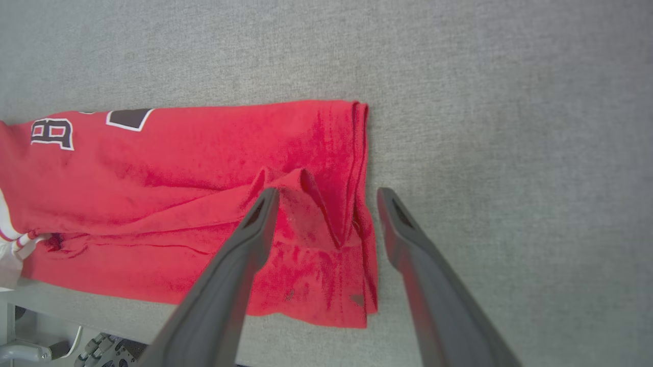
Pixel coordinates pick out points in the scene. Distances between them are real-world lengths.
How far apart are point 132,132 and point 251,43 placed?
0.345 ft

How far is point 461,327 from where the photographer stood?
58mm

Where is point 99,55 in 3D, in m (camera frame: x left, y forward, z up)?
(0.199, 0.209, 0.109)

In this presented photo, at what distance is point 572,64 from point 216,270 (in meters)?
0.188

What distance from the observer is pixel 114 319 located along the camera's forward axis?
21.5 centimetres

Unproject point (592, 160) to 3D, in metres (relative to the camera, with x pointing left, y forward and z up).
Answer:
(-0.134, 0.118, 0.010)

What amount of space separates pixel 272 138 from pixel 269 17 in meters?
0.086

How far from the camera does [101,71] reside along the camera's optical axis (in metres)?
0.205

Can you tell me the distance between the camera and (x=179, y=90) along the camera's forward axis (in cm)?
17.8

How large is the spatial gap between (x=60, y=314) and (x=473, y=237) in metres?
0.377

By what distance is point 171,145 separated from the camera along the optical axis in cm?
16.5

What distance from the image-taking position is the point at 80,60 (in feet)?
0.710

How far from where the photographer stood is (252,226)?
3.31 inches

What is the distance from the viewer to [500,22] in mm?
131

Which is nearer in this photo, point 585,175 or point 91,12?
point 585,175

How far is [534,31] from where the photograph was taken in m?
0.127

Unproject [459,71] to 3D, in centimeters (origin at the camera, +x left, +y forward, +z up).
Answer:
(-7.4, 13.5, 6.0)

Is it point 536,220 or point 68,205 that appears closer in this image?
point 536,220

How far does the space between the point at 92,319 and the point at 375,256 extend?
0.274 m

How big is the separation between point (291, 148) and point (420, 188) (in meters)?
0.077

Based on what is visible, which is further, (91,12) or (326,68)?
(91,12)
